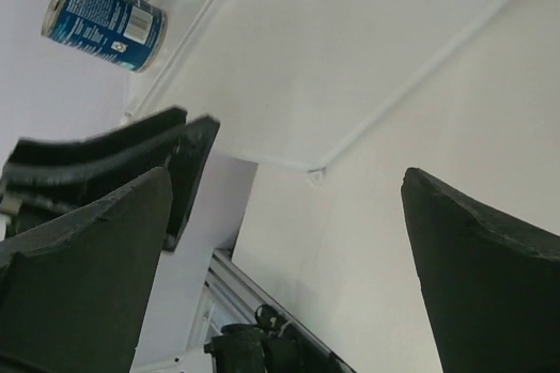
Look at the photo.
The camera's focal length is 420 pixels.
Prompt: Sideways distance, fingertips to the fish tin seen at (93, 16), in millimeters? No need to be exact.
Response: left 205 millimeters

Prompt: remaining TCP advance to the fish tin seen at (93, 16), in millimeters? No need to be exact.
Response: about 288 millimeters

